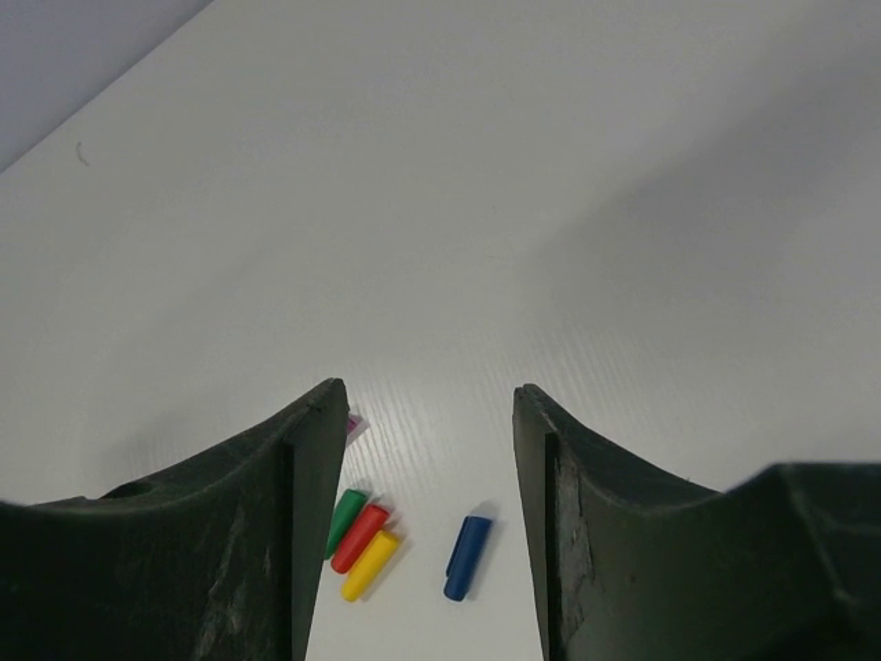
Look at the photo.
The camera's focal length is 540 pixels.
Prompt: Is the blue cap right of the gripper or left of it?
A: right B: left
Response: A

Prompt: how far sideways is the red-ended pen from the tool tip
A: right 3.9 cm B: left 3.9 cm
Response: B

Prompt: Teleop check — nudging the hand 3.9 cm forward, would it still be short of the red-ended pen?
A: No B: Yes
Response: A

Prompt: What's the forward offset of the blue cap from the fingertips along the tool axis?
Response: 0.6 cm.

